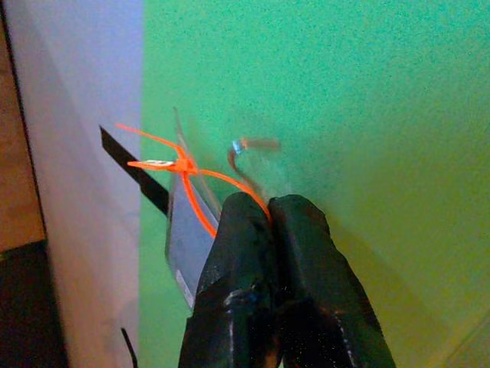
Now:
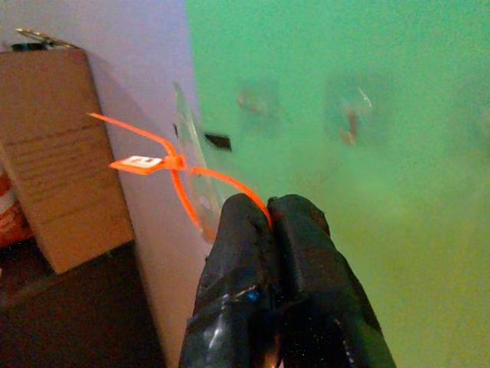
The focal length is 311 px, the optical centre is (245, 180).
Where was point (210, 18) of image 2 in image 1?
out of view
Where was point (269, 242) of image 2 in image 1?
on the gripper
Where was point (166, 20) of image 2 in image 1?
out of view
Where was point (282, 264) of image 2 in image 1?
on the gripper
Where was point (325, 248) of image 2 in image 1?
on the gripper
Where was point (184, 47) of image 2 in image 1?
out of view
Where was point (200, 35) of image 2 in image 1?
out of view
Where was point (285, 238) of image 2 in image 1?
on the gripper
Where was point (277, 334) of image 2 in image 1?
on the gripper
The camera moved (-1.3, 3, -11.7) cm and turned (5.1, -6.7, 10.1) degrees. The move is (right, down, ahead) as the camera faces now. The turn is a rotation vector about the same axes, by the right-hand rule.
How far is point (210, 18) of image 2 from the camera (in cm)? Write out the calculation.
Match in image 1: out of view, so can't triangulate
Depth by eye ≈ 22.5 cm
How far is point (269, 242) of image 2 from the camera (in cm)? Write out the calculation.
Match in image 1: it moves with the camera, so can't triangulate
Depth by eye ≈ 7.2 cm
